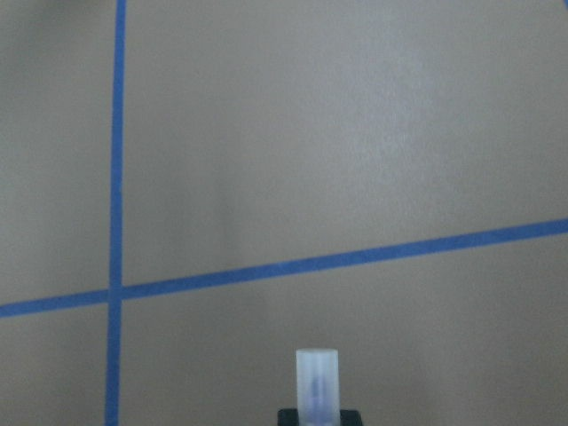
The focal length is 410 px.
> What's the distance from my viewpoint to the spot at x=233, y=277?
approx. 29.6cm
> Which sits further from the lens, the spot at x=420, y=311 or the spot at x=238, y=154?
the spot at x=238, y=154
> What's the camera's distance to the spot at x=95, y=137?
approx. 35.6cm
